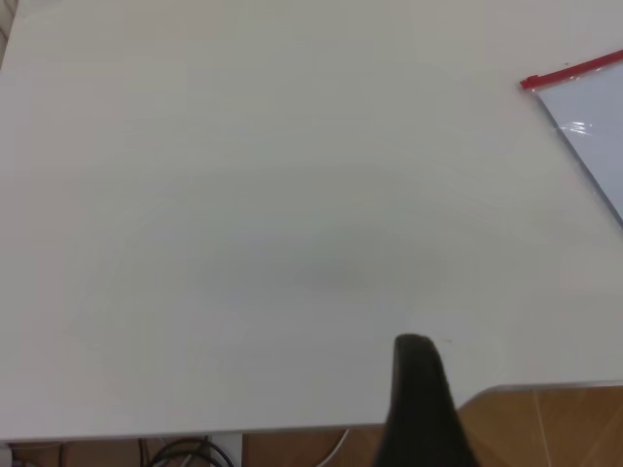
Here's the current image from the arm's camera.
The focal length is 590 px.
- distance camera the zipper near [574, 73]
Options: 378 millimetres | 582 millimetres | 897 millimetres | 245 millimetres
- 582 millimetres
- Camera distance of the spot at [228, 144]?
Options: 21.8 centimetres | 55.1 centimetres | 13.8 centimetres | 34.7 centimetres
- 55.1 centimetres
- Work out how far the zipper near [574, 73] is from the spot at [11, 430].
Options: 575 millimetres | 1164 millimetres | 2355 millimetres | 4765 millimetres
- 575 millimetres
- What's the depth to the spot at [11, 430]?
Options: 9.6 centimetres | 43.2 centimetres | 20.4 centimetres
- 43.2 centimetres
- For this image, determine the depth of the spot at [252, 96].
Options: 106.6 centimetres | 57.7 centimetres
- 57.7 centimetres
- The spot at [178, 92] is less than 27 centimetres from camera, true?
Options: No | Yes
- No
